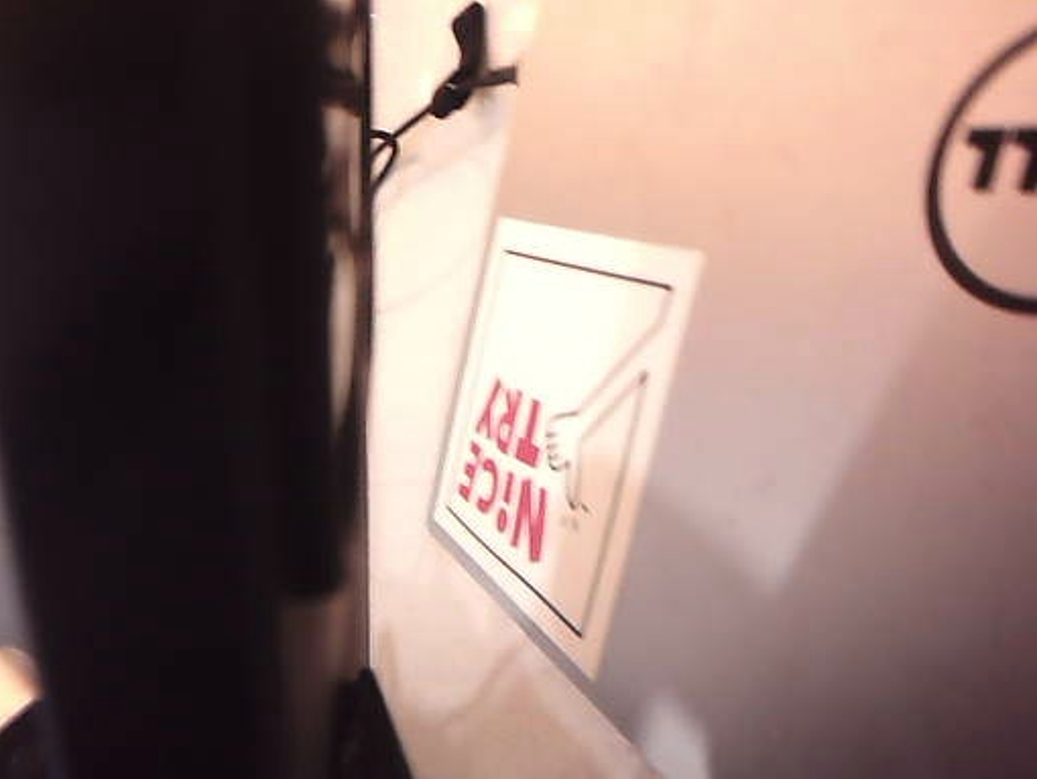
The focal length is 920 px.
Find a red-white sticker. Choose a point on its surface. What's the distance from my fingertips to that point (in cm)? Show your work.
Where the fingertips would meet: at (311, 712), depth ≈ 9.6 cm
Red-white sticker: at (560, 448), depth ≈ 21.6 cm
Forward = object depth - fingertip depth = 21.6 - 9.6 = 12.0 cm
Right of the fingertips ≈ 4.7 cm
Down from the fingertips ≈ -1.5 cm
Straight-line distance = √(forward² + right² + down²) = √(12.0² + 4.7² + (-1.5)²) = 13.0 cm
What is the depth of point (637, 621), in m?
0.181
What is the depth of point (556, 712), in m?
0.207
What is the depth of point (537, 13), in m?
0.258
